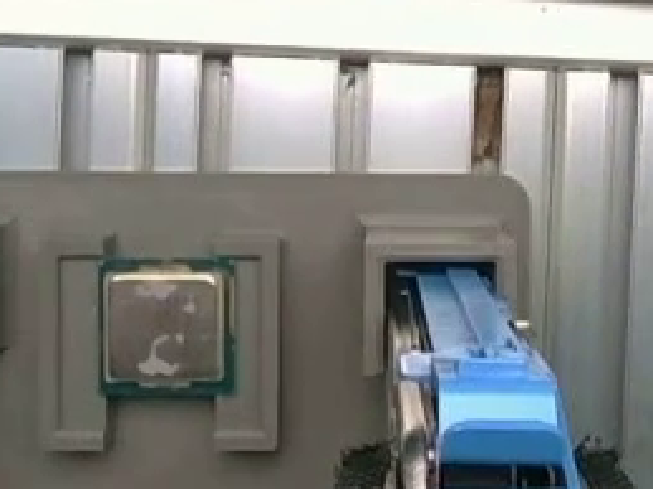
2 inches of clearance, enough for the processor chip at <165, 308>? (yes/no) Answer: Yes
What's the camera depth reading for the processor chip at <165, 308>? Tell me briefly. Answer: 10.5 inches from the camera.
